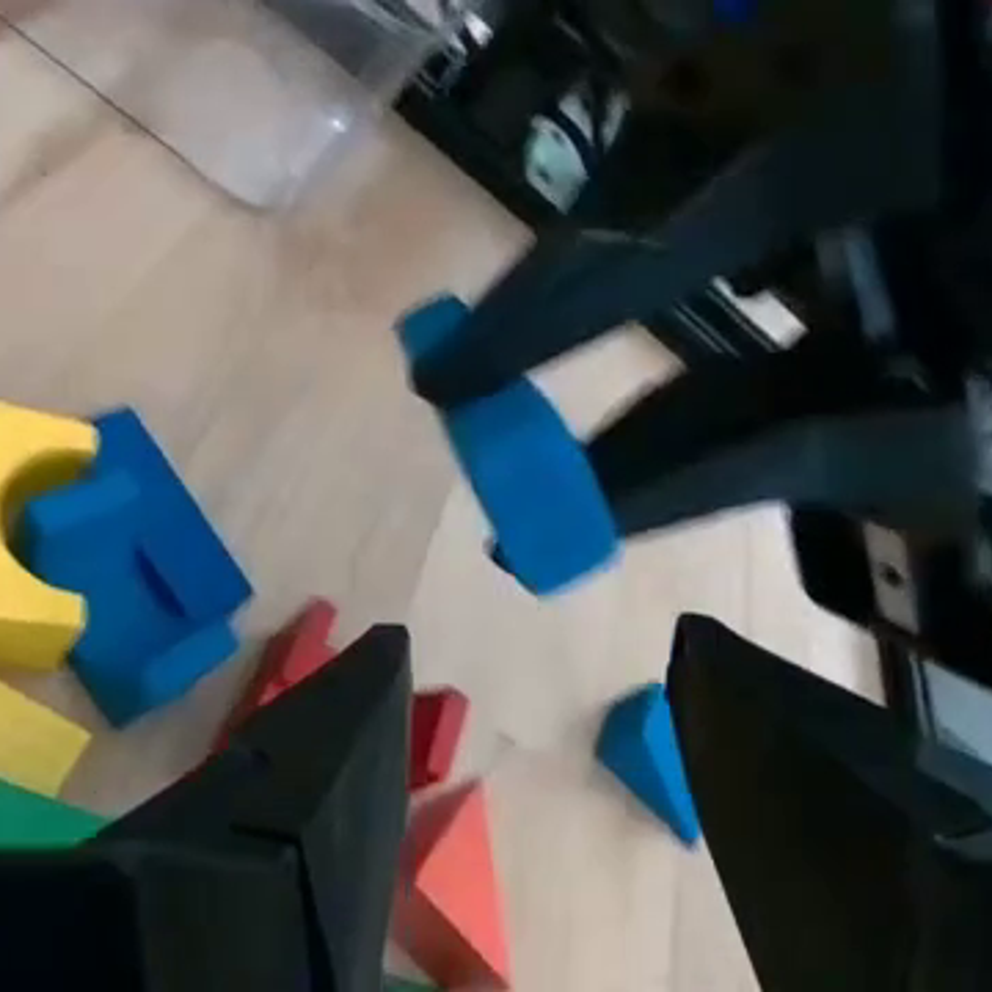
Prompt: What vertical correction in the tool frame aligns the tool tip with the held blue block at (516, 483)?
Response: 1.3 cm up

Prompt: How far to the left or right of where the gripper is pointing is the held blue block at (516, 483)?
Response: 0.2 cm to the left

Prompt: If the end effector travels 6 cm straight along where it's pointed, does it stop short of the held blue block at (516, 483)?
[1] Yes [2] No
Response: 2

